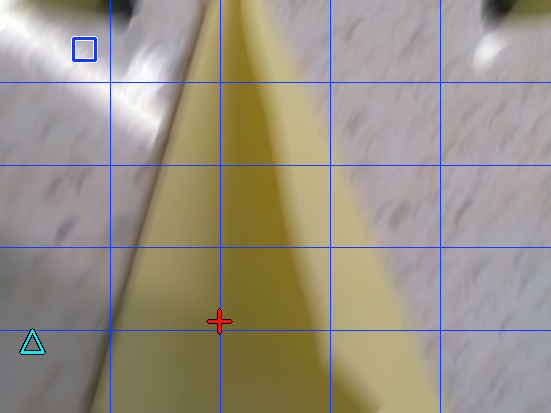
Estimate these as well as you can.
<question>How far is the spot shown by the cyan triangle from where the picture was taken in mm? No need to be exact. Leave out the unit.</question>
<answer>125</answer>
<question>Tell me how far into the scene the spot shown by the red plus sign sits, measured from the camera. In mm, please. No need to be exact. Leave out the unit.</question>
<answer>146</answer>
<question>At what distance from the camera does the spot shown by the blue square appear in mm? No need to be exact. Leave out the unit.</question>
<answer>140</answer>
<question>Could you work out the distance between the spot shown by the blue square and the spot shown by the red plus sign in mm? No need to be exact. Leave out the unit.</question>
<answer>55</answer>
